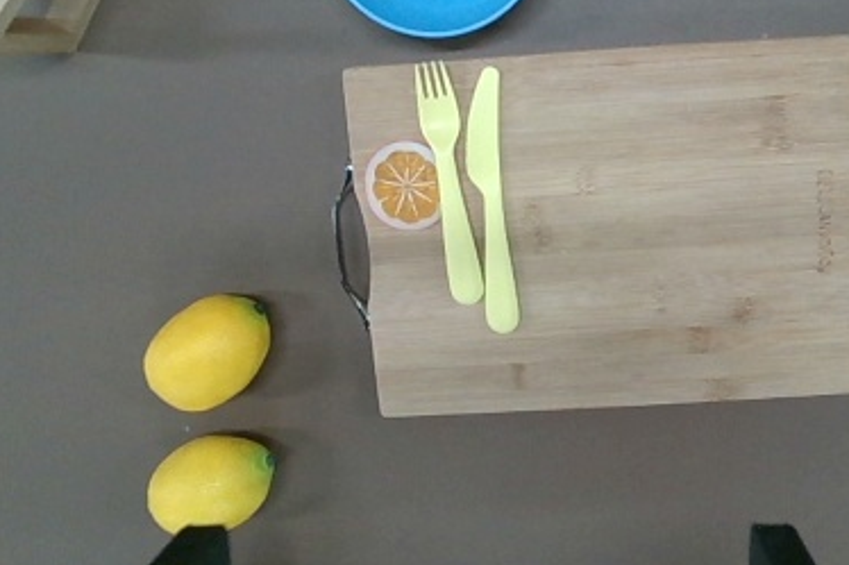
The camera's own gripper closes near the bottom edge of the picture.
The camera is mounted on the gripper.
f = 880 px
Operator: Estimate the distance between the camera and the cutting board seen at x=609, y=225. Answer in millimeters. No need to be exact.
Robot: about 569 millimetres
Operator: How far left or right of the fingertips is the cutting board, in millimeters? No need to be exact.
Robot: 49 millimetres right
